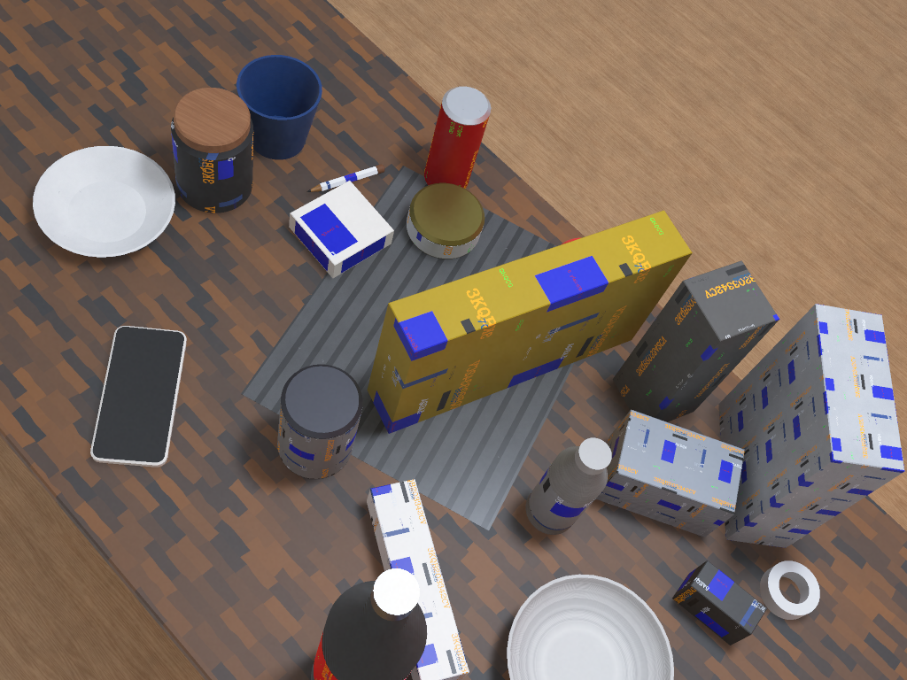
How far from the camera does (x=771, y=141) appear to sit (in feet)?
7.36

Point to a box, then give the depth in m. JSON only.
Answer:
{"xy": [341, 228], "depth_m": 1.113}

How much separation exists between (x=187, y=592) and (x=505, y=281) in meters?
0.40

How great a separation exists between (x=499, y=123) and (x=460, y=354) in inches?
50.38

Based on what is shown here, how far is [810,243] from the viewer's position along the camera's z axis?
6.971ft

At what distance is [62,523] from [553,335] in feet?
3.13

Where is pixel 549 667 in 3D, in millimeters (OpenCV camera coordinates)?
(89, 304, 955)

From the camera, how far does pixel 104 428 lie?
3.222 ft

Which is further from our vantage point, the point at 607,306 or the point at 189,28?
the point at 189,28

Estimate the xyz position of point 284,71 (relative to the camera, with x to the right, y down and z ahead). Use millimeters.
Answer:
(-189, -301, 1152)

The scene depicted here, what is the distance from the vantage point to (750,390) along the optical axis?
1048 millimetres

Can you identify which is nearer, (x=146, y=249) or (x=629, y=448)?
(x=629, y=448)

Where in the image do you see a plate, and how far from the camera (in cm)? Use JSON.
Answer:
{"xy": [104, 201], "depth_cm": 110.5}

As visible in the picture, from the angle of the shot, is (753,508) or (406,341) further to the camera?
(753,508)

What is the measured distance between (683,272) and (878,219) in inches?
19.46

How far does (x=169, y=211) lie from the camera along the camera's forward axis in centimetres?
109.1

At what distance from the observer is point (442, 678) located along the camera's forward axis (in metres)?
0.90

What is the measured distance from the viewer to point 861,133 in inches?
90.74

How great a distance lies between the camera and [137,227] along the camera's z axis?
109.7 centimetres
